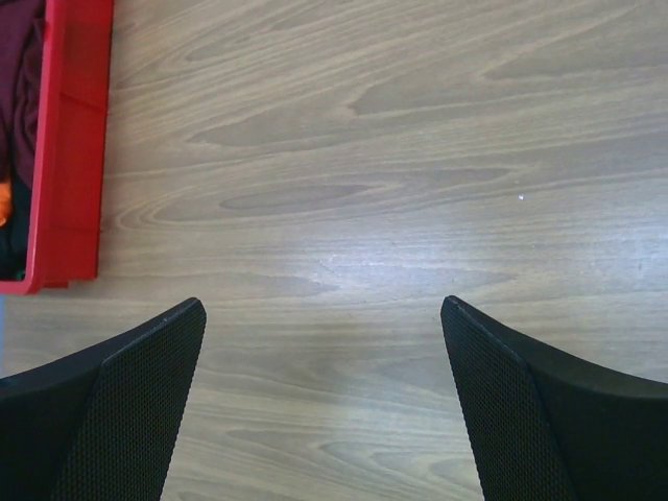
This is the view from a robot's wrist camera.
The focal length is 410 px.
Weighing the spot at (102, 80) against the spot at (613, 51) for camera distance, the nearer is the spot at (613, 51).
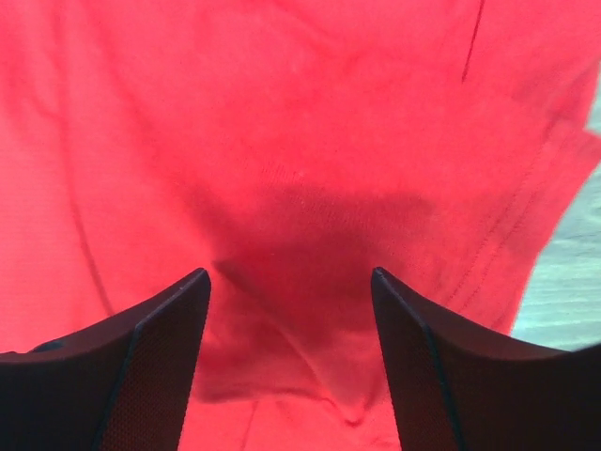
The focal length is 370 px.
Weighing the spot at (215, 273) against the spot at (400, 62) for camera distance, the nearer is the spot at (400, 62).
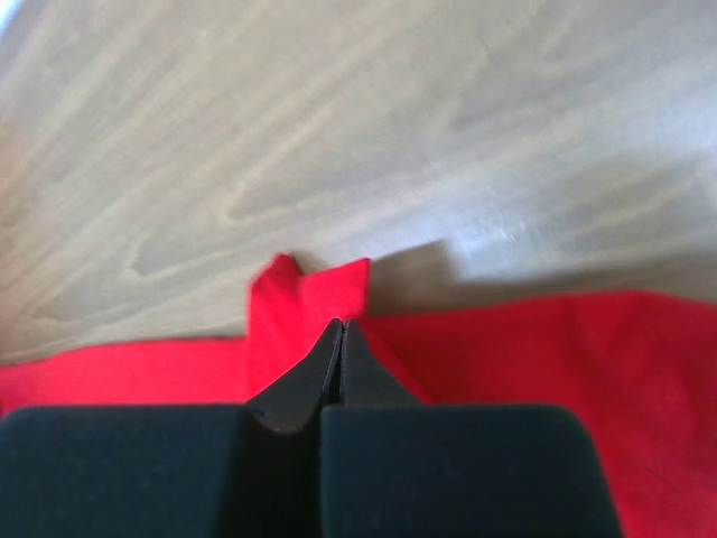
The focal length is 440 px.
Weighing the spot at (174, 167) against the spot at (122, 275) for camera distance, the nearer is the spot at (174, 167).
